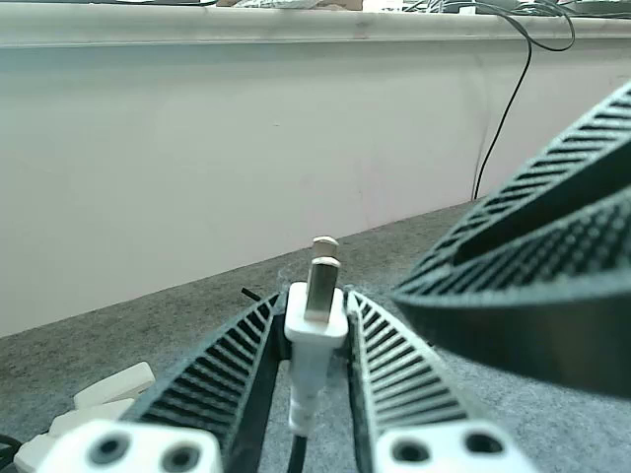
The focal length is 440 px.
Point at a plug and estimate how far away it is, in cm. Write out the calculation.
Pixel: (316, 322)
Edges: (286, 336), (345, 336)
Size in pixels = 345 - 286 = 59 px
Physical size ~ 1.6 cm
Depth = focal length * physical size / size in pixels = 440 * 1.6 / 59 = 11.9 cm
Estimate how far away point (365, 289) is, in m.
0.472
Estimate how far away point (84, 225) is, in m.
0.414
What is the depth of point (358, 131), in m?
0.559
